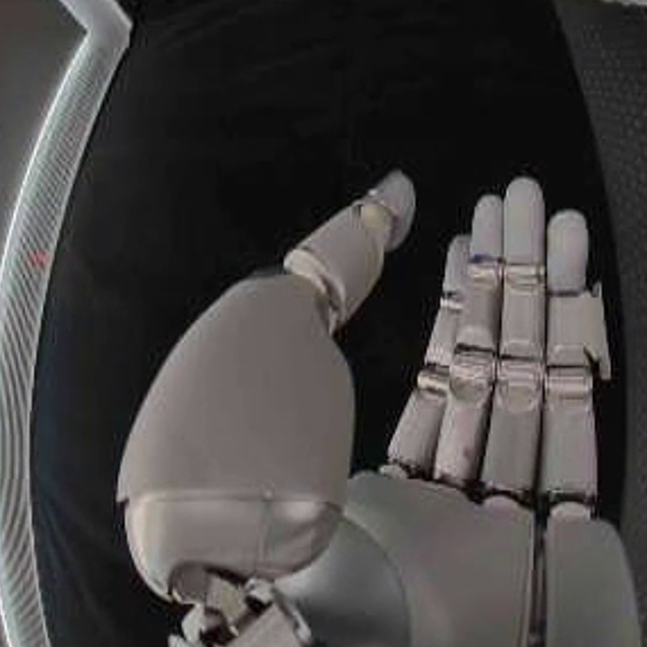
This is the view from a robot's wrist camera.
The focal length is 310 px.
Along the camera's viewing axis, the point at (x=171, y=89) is 1.001 m out.
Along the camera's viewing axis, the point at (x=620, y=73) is 0.158 m out.
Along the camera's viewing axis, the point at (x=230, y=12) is 0.982 m out.
